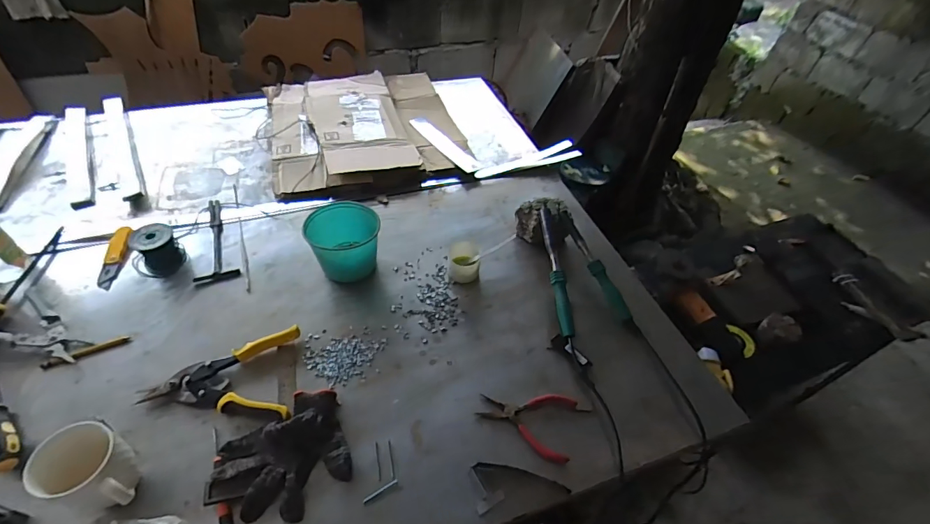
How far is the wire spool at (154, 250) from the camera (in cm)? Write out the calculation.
Edge pixels: (144, 225), (171, 275)
Actual size across the line of sight ≈ 10.6 cm
Apparent size = √((171 - 144)² + (275 - 225)²) = 57 px
Focal length ≈ 430 px
Depth = focal length × actual size / apparent size = 430 × 10.6 / 57 = 80.0 cm
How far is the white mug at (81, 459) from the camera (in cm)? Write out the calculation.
Edge pixels: (22, 471), (140, 471)
Actual size across the line of sight ≈ 14.4 cm
Apparent size = 140 - 22 = 118 px
Depth = focal length × actual size / apparent size = 430 × 14.4 / 118 = 52.5 cm
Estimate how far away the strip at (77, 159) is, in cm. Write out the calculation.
Edge pixels: (75, 107), (82, 209)
Actual size across the line of sight ≈ 23.3 cm
Apparent size = √((82 - 75)² + (209 - 107)²) = 102 px
Depth = focal length × actual size / apparent size = 430 × 23.3 / 102 = 98.2 cm
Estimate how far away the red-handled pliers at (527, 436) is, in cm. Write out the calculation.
Edge pixels: (475, 414), (590, 410)
Actual size across the line of sight ≈ 17.8 cm
Apparent size = √((590 - 475)² + (414 - 410)²) = 115 px
Depth = focal length × actual size / apparent size = 430 × 17.8 / 115 = 66.6 cm
